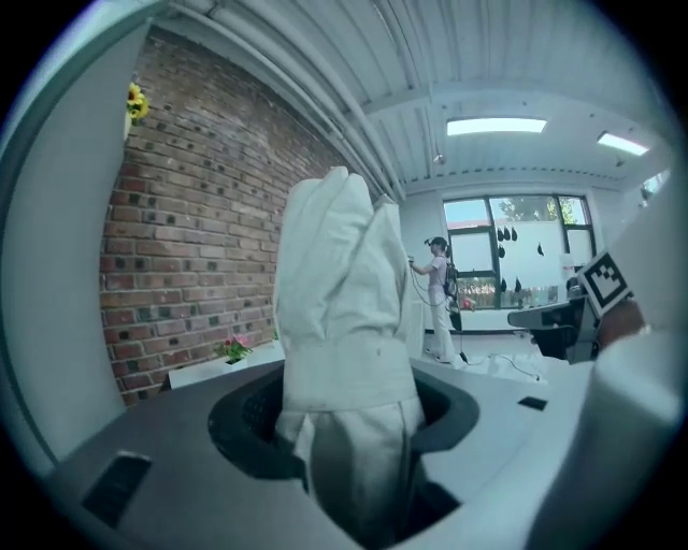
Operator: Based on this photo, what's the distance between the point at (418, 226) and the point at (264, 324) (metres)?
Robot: 3.052 m.
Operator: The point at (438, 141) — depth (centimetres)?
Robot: 173.8 cm.
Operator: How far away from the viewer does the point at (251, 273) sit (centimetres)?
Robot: 76.9 cm.
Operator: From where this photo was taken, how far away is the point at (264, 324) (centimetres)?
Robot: 81.3 cm.
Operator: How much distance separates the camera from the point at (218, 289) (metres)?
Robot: 0.620 m.
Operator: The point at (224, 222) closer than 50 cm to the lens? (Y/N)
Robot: N.
